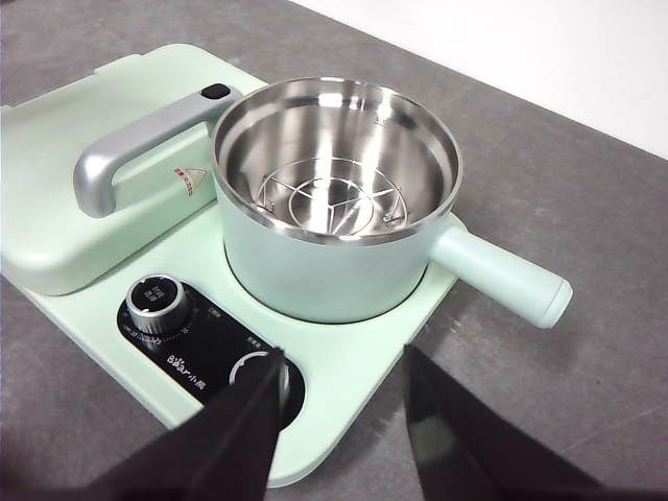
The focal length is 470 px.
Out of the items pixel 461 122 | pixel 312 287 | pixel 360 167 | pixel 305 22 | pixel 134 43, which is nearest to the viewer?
pixel 312 287

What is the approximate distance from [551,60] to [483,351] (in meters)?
0.420

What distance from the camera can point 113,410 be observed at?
31.6cm

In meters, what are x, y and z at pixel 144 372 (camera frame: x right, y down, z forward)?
(-0.115, 0.072, 0.275)

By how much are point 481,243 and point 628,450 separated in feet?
0.631

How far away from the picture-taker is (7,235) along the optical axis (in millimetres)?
290

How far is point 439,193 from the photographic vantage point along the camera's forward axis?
29.8 centimetres

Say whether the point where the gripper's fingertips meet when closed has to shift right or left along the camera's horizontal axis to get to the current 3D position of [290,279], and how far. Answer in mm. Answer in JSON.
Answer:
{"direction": "left", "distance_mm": 32}

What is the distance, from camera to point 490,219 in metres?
0.476

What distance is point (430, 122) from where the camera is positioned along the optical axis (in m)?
0.312

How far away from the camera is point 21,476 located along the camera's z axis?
0.283m

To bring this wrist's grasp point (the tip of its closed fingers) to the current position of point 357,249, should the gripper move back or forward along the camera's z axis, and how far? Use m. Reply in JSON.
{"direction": "forward", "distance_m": 0.130}

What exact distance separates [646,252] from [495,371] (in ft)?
0.750

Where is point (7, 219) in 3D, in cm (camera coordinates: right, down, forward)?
(-20.9, -1.8, 29.6)

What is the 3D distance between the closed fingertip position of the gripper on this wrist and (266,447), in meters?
0.030

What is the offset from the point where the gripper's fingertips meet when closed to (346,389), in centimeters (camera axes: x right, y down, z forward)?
(0.1, 5.5, 16.0)

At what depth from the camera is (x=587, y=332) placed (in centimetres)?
39.6

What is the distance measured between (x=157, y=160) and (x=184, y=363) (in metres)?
0.140

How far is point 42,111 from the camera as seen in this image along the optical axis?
0.368m

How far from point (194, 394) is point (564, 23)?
581mm

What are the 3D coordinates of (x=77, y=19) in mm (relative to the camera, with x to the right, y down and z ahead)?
(-370, -321, 659)

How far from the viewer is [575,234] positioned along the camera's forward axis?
47.3cm

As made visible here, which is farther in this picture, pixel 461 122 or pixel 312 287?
pixel 461 122

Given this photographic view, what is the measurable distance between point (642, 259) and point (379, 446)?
0.326 metres

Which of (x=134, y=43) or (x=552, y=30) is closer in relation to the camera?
(x=552, y=30)

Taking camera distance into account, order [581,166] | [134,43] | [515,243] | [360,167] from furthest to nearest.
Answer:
[134,43] → [581,166] → [515,243] → [360,167]

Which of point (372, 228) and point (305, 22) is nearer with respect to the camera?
point (372, 228)
